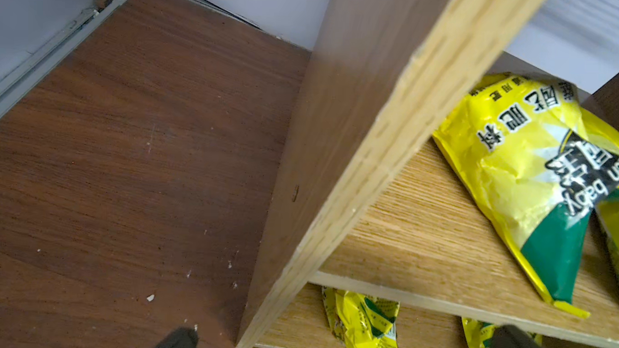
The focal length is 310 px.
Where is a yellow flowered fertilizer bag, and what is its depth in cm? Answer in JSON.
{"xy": [537, 160], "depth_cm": 15.3}
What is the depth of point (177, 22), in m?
0.412
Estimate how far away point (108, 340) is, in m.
0.211
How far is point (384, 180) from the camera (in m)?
0.084
